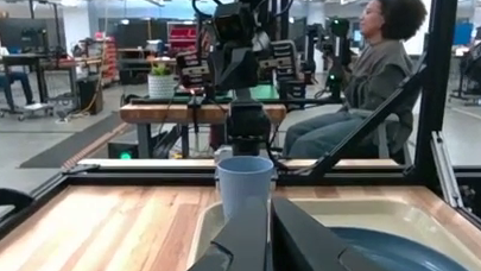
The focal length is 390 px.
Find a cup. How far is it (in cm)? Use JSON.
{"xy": [253, 175], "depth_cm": 52.6}
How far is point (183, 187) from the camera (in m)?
0.775
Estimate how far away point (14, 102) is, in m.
5.539
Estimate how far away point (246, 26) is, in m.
0.575
